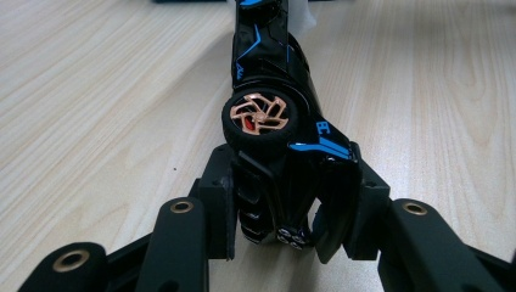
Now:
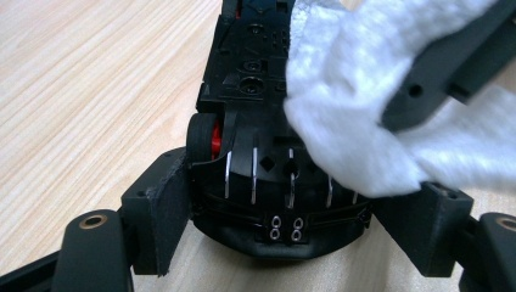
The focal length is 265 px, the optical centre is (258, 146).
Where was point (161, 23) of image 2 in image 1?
[120, 56]
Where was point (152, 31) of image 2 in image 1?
[112, 63]
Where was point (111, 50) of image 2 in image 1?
[68, 82]
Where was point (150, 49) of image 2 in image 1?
[108, 81]
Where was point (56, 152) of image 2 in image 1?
[2, 186]
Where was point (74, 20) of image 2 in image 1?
[31, 51]
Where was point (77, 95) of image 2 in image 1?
[30, 127]
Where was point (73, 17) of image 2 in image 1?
[30, 48]
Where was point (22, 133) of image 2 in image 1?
out of view
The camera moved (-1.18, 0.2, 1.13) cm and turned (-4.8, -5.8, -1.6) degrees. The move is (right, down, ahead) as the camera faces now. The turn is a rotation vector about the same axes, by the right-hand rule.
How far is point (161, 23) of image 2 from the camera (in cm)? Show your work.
Same point in image 1: (120, 56)
Lens distortion: small
With the camera's turn undone = (120, 56) rotated by (4.8, 5.8, 1.6) degrees = (151, 32)
Shift in x = 151 - 161 = -10 px
Pixels from centre = 151 - 258 = -107 px
Depth = (focal length · move right - pixels from centre · move ahead) / shift = (265 · (-1.18) - (-107) · 1.13) / (-10) = (-312.7 - (-120.91)) / (-10) = -191.79 / (-10) = 19.2 cm
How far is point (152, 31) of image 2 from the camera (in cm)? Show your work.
Same point in image 1: (112, 63)
Lens distortion: small
With the camera's turn undone = (112, 63) rotated by (4.8, 5.8, 1.6) degrees = (144, 39)
Shift in x = 144 - 152 = -8 px, too small to triangulate
Estimated depth ≈ 19.8 cm
